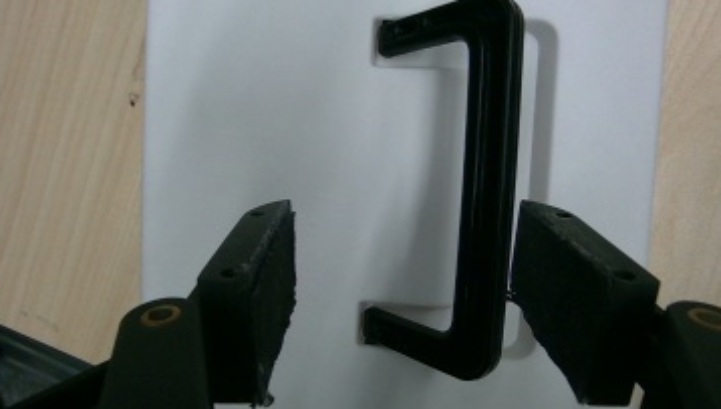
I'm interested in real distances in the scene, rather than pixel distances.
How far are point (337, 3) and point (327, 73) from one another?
2.4 cm

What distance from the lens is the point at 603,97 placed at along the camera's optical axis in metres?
0.139

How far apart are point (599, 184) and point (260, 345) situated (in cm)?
12.0

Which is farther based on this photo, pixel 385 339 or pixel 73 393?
pixel 385 339

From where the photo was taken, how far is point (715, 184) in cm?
16.0

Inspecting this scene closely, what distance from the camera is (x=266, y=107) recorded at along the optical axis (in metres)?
0.150

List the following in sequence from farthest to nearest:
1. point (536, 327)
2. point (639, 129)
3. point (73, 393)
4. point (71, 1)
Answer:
point (71, 1) > point (639, 129) > point (536, 327) > point (73, 393)

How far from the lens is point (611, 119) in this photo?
139 mm

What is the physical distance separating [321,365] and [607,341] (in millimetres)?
104

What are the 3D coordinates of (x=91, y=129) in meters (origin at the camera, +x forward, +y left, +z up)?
(0.192, 0.118, 0.033)

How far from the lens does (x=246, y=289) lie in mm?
69

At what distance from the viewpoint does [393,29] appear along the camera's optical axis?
0.139 meters

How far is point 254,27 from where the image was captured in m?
0.149

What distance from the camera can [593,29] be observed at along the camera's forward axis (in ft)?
0.452

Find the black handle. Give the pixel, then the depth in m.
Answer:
(484,182), 0.116 m

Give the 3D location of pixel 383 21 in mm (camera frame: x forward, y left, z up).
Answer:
(144, -8, 61)

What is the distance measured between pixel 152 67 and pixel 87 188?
7.5cm

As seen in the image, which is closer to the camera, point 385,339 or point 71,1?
point 385,339
